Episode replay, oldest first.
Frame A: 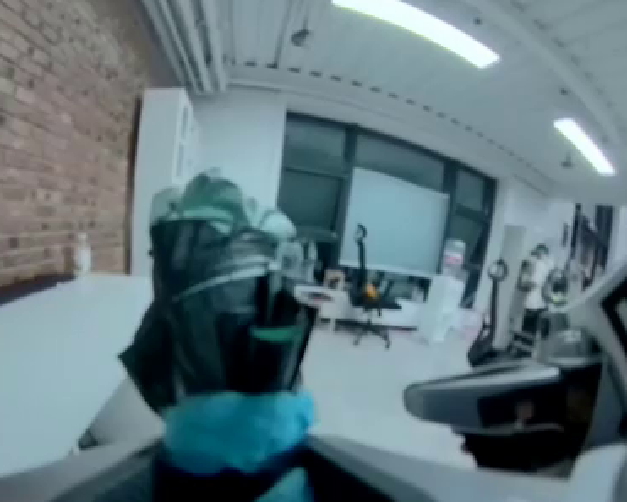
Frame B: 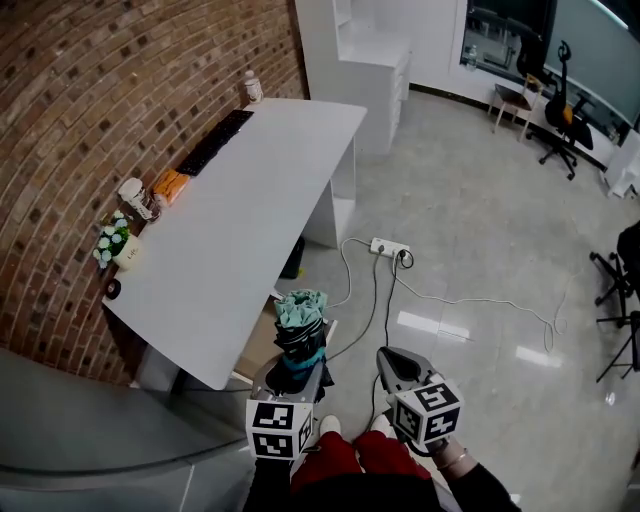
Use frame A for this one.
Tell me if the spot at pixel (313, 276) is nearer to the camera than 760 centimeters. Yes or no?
Yes

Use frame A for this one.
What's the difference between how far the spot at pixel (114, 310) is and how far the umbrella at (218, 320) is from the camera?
About 44.4 centimeters

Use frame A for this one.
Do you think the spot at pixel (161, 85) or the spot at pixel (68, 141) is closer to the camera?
The spot at pixel (68, 141)

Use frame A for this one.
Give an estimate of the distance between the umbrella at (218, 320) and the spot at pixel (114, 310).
About 67.7 centimeters

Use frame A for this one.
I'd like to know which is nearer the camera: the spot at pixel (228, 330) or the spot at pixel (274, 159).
The spot at pixel (228, 330)

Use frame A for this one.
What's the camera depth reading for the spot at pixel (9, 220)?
About 46.4 centimeters

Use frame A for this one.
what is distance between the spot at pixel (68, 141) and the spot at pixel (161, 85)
About 137.3 centimeters

